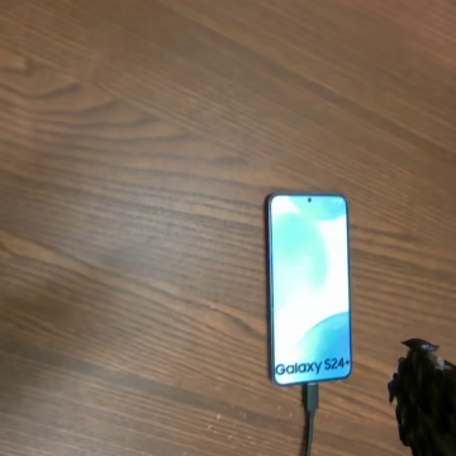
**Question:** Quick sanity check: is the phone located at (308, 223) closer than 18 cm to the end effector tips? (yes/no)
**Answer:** no

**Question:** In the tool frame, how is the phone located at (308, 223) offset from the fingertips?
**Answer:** 11.4 cm right, 7.6 cm down, 24.3 cm forward

